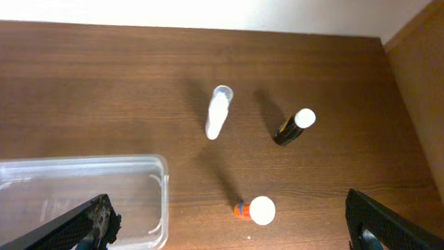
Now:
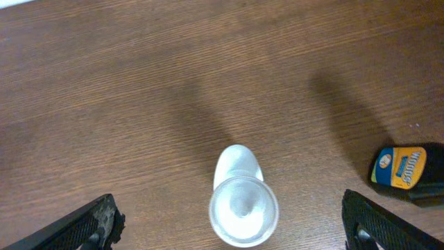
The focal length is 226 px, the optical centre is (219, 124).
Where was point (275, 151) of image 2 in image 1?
[234, 118]
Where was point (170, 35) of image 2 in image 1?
[193, 58]
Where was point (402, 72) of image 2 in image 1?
[296, 97]
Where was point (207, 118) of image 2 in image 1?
[203, 97]
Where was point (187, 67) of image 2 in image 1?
[198, 73]
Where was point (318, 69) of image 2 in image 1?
[259, 87]
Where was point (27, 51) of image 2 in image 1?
[117, 47]
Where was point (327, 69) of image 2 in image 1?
[263, 88]
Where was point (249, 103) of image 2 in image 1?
hidden
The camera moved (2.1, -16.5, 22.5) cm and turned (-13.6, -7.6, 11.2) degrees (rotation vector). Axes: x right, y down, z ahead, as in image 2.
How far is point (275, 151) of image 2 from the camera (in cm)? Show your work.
Match in image 1: (234, 118)
Lens distortion: small
With the camera's turn undone = (234, 118) rotated by (13.6, 7.6, -11.2) degrees = (259, 57)
Shift in y = 57 - 151 = -94 px
Pixels from centre = 57 - 124 = -67 px
Depth = (focal length * move down - pixels from centre * move ahead) / shift = (226 * (-16.5) - (-67) * 22.5) / (-94) = (-3729 - (-1507.5)) / (-94) = -2221.5 / (-94) = 23.6 cm
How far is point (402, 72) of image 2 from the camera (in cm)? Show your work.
Match in image 1: (296, 97)
Lens distortion: small
With the camera's turn undone = (296, 97) rotated by (13.6, 7.6, -11.2) degrees = (325, 17)
Shift in x = 325 - 402 = -77 px
Pixels from centre = 325 - 219 = 106 px
Depth = (focal length * move right - pixels from centre * move ahead) / shift = (226 * 2.1 - 106 * 22.5) / (-77) = (474.6 - 2385) / (-77) = -1910.4 / (-77) = 24.8 cm
